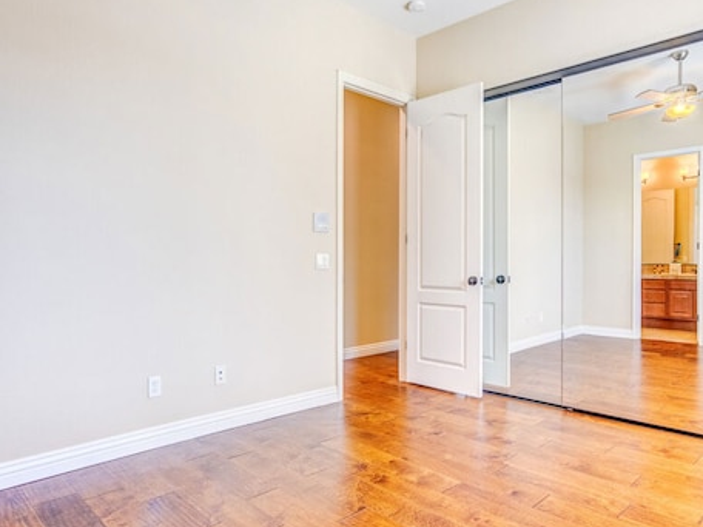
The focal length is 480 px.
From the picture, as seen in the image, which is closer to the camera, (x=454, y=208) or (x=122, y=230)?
(x=122, y=230)

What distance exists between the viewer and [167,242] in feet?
9.82

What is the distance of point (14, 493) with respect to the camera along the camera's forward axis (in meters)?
2.44

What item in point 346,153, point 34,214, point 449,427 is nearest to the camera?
point 34,214

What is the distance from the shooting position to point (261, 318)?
3413 mm

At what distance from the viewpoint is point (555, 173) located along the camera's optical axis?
389 cm

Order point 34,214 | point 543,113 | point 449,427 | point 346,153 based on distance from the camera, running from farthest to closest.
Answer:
1. point 346,153
2. point 543,113
3. point 449,427
4. point 34,214

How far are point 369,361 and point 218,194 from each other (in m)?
2.82

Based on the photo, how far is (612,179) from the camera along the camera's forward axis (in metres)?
3.66

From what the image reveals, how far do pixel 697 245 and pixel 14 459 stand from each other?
164 inches

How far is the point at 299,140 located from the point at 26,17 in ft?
5.37

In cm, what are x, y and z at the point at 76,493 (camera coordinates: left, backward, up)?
(130, -241, -110)

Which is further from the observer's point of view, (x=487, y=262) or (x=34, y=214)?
(x=487, y=262)

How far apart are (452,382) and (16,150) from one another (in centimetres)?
323

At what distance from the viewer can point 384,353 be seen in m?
5.75

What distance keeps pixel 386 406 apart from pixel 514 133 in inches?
96.4

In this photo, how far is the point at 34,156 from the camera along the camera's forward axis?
8.43 ft

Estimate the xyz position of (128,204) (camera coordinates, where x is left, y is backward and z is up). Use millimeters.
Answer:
(1241, -2851, 331)

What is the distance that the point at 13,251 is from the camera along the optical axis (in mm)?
2508

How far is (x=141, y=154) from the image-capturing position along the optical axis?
2.90 metres

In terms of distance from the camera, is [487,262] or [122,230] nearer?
[122,230]

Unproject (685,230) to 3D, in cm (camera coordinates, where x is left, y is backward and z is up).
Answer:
(-232, -316, 23)

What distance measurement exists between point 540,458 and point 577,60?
2695 mm
